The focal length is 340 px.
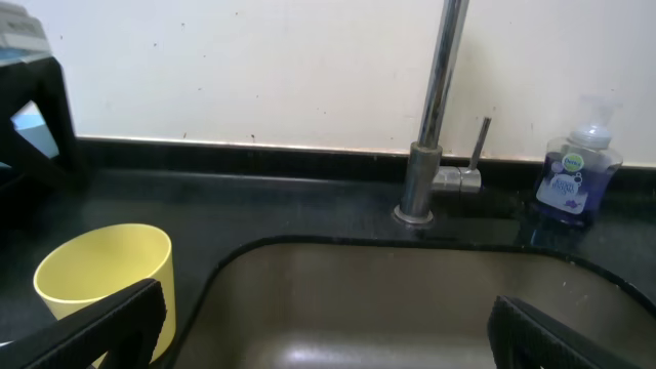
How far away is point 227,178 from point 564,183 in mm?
423

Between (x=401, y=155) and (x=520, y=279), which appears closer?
(x=520, y=279)

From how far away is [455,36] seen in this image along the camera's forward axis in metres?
0.31

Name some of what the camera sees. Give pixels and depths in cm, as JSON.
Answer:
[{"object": "soap bottle", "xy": [579, 168], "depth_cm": 38.1}, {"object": "yellow cup", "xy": [103, 272], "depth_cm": 23.6}, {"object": "faucet", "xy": [436, 122], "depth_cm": 34.2}]

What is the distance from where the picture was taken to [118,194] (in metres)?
0.41

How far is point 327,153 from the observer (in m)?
0.45

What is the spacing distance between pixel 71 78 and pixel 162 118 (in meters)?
0.12

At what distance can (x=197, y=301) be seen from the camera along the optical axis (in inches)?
10.45

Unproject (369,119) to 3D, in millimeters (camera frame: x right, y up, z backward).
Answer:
(55, 93, -448)

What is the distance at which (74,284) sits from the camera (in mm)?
216

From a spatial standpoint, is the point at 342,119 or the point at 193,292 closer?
the point at 193,292

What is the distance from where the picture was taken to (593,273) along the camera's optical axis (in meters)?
0.33

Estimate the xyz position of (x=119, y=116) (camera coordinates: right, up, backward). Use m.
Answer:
(-0.286, 0.099, -0.455)

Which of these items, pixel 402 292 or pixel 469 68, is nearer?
pixel 402 292

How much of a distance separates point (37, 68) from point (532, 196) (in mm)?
509

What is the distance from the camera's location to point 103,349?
0.07m

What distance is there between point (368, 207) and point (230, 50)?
10.16 inches

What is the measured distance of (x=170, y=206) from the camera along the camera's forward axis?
39.4 cm
